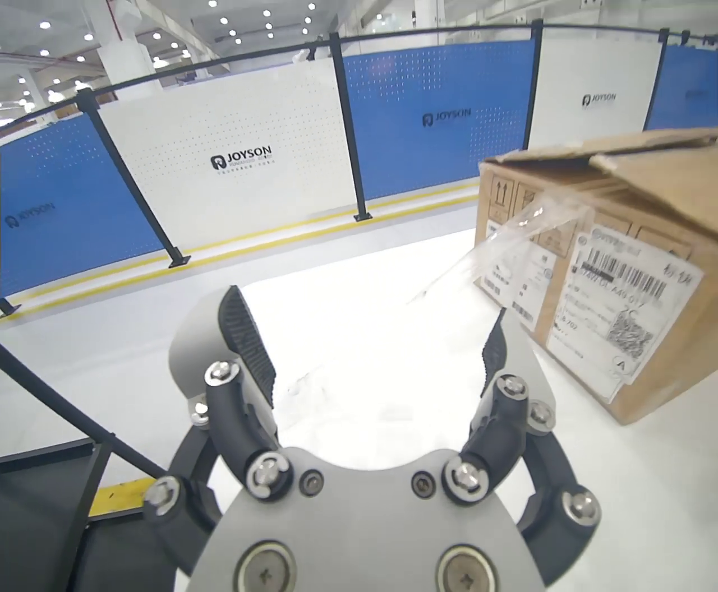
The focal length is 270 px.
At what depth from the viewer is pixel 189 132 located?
1.614 meters

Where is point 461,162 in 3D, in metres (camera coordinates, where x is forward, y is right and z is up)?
(2.182, 0.785, 1.107)

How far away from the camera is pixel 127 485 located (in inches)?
31.31

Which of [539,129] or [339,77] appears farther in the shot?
[539,129]

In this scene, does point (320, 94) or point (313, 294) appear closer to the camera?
point (313, 294)

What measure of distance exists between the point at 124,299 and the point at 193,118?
4.110 feet

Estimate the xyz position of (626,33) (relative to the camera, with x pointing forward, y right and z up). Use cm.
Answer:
(182.9, 215.0, 217.0)

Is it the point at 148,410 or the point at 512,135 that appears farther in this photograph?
the point at 512,135

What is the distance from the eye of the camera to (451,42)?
66.78 inches

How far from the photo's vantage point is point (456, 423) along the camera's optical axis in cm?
23.8

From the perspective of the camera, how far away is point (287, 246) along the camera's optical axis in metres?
2.014

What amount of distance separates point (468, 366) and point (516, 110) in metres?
2.578

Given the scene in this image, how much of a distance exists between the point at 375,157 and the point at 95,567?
7.789 ft

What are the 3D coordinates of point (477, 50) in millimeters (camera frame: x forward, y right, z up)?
(1749, 770, 1706)

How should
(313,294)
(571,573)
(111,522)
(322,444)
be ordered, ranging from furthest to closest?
1. (111,522)
2. (313,294)
3. (322,444)
4. (571,573)

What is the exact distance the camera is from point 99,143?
1.477 metres

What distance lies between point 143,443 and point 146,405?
0.172 meters

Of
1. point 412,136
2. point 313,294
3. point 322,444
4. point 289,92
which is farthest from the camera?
point 412,136

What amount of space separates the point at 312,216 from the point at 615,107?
286.1 centimetres

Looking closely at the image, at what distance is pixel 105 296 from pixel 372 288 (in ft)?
7.488

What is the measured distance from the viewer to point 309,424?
0.259 m

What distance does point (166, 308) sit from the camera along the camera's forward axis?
1566 millimetres

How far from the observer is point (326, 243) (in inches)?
77.01
